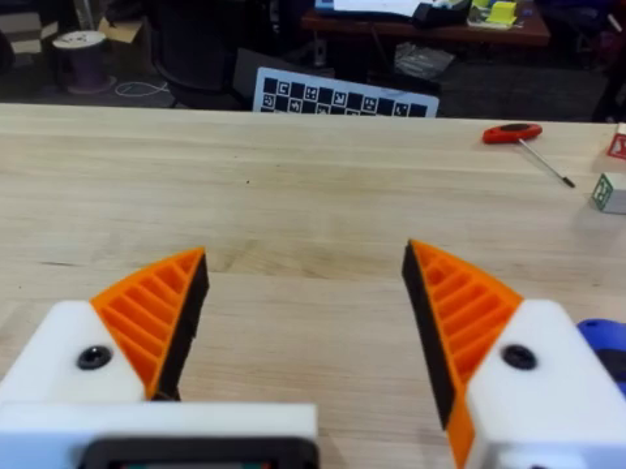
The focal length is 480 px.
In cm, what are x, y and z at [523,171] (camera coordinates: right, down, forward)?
(23.7, -7.2, 54.8)

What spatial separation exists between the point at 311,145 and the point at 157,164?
18.4 centimetres

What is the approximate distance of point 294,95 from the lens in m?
1.618

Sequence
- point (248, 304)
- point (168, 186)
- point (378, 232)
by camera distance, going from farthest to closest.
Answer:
point (168, 186) > point (378, 232) > point (248, 304)

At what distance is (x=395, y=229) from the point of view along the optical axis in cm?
46.0

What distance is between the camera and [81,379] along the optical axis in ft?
0.359

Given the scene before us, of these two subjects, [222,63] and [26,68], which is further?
[26,68]

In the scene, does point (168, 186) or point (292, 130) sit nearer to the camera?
point (168, 186)

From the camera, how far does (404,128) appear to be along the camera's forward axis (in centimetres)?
62.3

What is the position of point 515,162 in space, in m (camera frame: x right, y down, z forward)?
(0.235, -0.084, 0.563)

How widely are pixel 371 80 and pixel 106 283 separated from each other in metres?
1.315

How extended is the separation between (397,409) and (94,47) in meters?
2.990

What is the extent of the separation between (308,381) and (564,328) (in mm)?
227

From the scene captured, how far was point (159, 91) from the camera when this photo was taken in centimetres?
274.7

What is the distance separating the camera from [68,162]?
54.3 cm

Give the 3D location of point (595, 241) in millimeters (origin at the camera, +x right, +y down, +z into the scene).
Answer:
(261, 6, 454)

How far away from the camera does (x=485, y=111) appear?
260.0 cm

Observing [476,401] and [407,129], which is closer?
[476,401]

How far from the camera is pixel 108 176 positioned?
0.520 m

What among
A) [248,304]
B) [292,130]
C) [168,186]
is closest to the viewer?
[248,304]

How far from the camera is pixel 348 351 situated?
350mm

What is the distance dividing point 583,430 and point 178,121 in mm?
609

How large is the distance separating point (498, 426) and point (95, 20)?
3.662m
